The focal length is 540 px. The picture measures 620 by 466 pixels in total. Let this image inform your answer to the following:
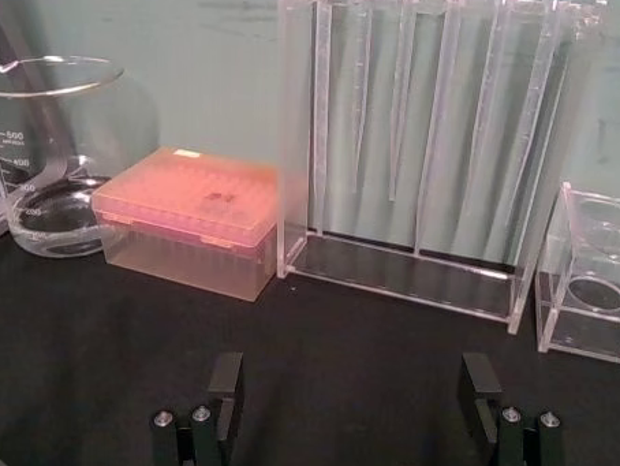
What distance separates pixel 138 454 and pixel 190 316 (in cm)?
9.3

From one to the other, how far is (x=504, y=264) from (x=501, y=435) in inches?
10.29

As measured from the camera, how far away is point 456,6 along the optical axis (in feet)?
0.884

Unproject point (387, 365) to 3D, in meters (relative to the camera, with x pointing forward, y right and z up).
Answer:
(0.296, 0.042, -0.072)

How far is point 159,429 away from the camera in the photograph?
0.451 feet

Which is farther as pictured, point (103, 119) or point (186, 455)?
point (103, 119)

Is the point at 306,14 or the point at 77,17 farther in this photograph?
the point at 77,17

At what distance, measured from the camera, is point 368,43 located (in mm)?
327

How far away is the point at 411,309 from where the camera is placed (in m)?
0.335

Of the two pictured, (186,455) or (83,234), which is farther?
(83,234)

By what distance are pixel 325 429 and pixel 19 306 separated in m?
0.201

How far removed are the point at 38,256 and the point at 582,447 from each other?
347 millimetres

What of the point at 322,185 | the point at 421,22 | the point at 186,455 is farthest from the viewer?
the point at 322,185

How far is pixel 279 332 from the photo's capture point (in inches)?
12.48

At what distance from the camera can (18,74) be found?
0.372 meters

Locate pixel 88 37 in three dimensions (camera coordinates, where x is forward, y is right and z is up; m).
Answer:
(0.397, -0.166, 0.146)

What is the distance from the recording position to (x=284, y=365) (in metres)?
0.296

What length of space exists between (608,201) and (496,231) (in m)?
0.073

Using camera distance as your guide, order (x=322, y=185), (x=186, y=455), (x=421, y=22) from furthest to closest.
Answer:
1. (x=322, y=185)
2. (x=421, y=22)
3. (x=186, y=455)

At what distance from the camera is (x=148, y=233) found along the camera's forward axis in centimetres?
33.9

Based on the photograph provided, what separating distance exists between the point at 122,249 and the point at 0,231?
10.6 centimetres

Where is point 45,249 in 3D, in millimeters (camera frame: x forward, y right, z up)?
(368, -178, -11)

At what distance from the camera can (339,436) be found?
258 millimetres
